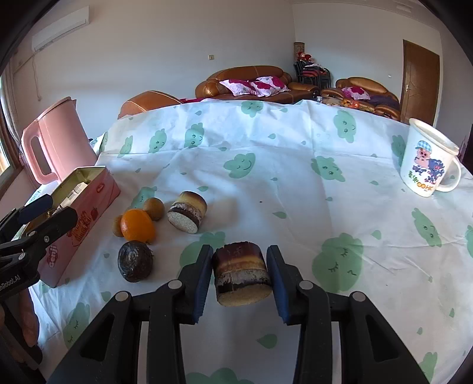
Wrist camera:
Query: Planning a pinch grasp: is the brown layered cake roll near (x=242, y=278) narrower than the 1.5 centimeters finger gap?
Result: no
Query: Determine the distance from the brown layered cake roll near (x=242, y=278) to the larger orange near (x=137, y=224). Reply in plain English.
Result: Taking depth into account, the brown layered cake roll near (x=242, y=278) and the larger orange near (x=137, y=224) are 12 centimeters apart.
